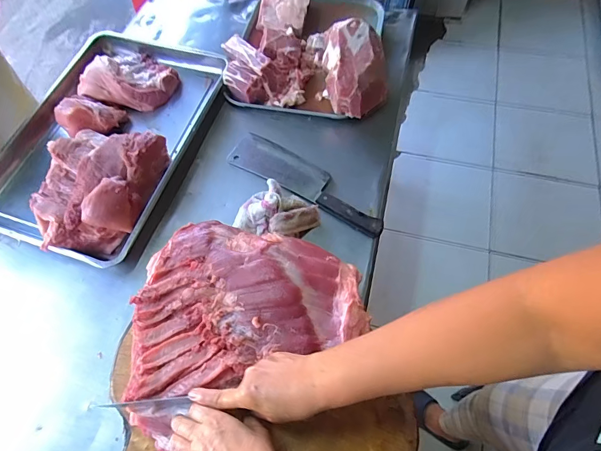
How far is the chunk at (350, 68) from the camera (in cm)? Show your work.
Opposite edges: (353, 17), (355, 118)
Real span ≈ 22.3 cm
Apparent span = √((355 − 353)² + (118 − 17)²) = 101 px
Focal length ≈ 370 px
Distance from the camera = focal length × real span / apparent span = 370 × 22.3 / 101 = 81.7 cm
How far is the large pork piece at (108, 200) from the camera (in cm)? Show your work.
Opposite edges: (32, 195), (152, 194)
Real span ≈ 24.0 cm
Apparent span = √((152 − 32)² + (195 − 194)²) = 120 px
Distance from the camera = focal length × real span / apparent span = 370 × 24.0 / 120 = 74.0 cm
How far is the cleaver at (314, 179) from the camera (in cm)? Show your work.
Opposite edges: (236, 144), (382, 221)
Real span ≈ 33.8 cm
Apparent span = √((382 − 236)² + (221 − 144)²) = 165 px
Distance from the camera = focal length × real span / apparent span = 370 × 33.8 / 165 = 75.8 cm
